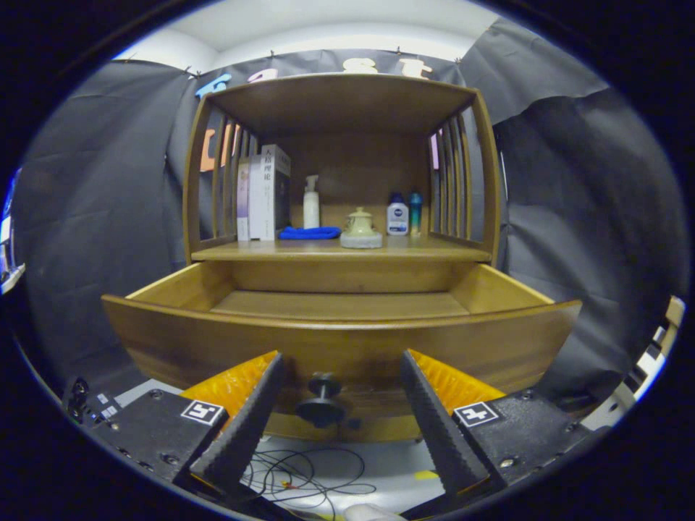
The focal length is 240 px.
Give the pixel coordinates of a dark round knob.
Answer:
(321, 399)

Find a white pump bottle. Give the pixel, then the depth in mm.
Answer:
[311, 202], 638 mm

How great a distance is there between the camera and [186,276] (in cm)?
30.8

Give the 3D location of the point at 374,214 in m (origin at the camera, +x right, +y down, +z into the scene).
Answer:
(0.080, -0.157, 0.691)

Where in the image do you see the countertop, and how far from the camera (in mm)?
(240, 252), 378 mm

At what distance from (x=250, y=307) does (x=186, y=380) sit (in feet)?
0.785

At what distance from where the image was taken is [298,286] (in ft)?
1.548

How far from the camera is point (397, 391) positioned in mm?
156

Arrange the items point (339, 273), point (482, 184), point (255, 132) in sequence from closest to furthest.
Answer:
point (339, 273)
point (255, 132)
point (482, 184)

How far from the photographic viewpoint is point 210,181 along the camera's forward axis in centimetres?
99.3

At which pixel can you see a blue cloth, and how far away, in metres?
(310, 232), 0.557 metres

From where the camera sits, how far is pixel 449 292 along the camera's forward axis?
0.469m

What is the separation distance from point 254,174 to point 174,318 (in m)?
0.474

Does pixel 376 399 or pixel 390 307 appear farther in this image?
pixel 390 307

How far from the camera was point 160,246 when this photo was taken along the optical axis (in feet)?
3.218

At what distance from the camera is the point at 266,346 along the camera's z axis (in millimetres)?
151

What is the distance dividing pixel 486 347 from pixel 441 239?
1.555 feet

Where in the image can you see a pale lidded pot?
(360, 229)

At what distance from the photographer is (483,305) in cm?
33.3

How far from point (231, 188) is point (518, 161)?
1.116 m

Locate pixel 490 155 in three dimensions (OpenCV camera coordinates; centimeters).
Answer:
(24.6, -21.2, 31.8)

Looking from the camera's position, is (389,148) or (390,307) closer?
(390,307)
